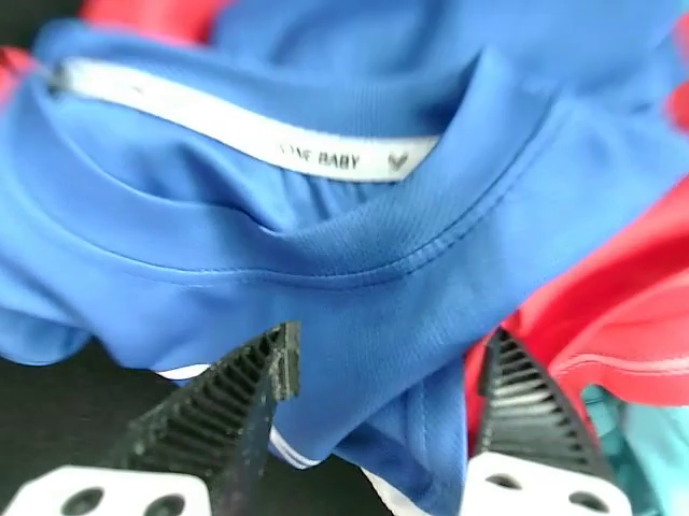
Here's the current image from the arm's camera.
The camera's distance to the spot at (216, 393) comes out to 10cm.
Of the spot at (154, 448) and the spot at (309, 476), the camera is farther from the spot at (309, 476).
The spot at (192, 449) lies at roughly 9cm from the camera.
Looking through the camera, the spot at (157, 417) is about 9cm away.
From the lens, the spot at (169, 413) is about 9cm away.
The direct distance between the spot at (309, 476) and the spot at (216, 393) works out to 13cm.
